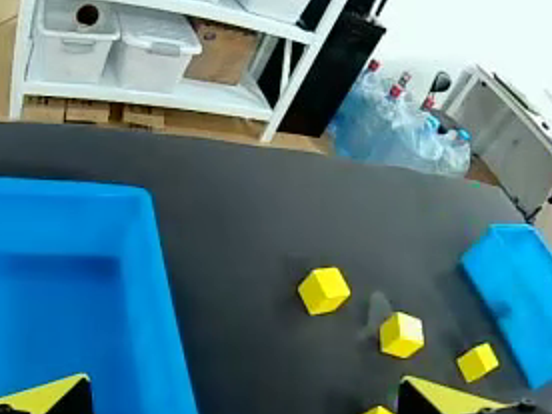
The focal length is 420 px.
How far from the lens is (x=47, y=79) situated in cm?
132.3

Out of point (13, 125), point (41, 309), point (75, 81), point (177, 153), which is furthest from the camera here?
point (75, 81)

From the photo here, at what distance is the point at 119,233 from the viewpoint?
299mm

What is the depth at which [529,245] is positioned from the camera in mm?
604

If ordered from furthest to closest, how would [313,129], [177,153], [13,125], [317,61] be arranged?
[313,129] → [317,61] → [177,153] → [13,125]

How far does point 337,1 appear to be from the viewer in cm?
150.4

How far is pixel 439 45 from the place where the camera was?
89.92 inches

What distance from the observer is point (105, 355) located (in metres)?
0.259

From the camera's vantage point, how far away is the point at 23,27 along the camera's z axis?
1.128 m

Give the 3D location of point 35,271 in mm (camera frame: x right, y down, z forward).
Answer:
(-178, 46, 274)

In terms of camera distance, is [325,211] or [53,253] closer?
[53,253]

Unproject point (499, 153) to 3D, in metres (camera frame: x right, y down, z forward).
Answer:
(1.617, -0.404, 2.734)

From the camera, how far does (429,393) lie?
98mm

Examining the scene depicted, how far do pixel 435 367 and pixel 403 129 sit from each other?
1.554 meters

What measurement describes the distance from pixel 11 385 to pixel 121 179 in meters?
0.219

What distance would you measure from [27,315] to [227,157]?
0.288 metres

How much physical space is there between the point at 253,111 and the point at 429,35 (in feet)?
4.064

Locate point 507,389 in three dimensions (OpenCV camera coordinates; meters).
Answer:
(0.285, 0.214, 0.421)

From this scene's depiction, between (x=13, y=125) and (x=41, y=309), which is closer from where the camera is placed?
(x=41, y=309)

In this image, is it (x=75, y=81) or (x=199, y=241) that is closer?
(x=199, y=241)

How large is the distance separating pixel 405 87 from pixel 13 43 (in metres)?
2.169

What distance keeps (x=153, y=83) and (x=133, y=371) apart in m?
1.443

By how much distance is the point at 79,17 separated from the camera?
3.838 ft
